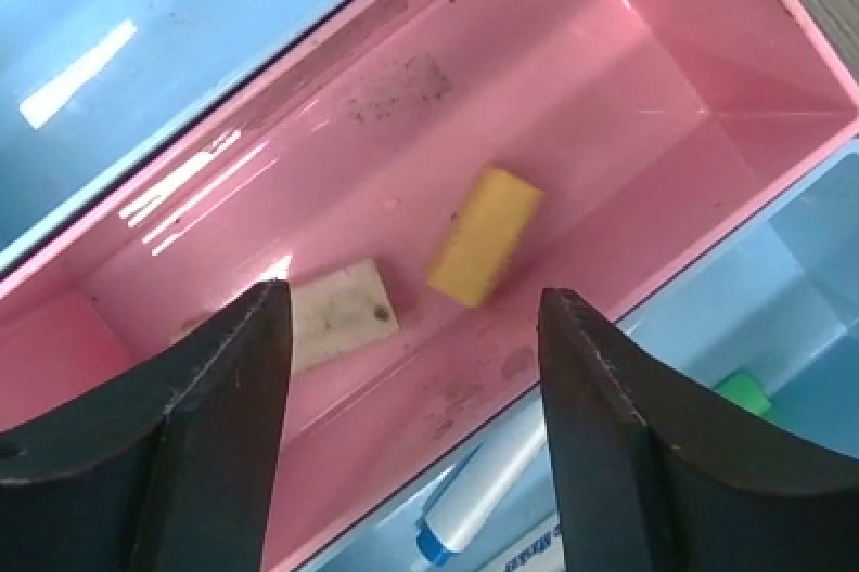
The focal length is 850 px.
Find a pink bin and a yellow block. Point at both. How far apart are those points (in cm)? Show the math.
Pink bin: pixel (664, 9), depth: about 19.9 cm
Yellow block: pixel (484, 235), depth: about 19.6 cm
Gap across the image: about 6.8 cm
Depth gap = 19.9 - 19.6 = 0.3 cm
Straight-line distance = sqrt(gap across the image^2 + depth gap^2) = sqrt(6.8^2 + 0.3^2) = 6.8 cm
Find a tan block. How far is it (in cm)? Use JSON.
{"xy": [343, 313], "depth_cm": 20.9}
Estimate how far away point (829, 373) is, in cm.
22.1
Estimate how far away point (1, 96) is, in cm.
21.0
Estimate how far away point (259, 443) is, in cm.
12.1
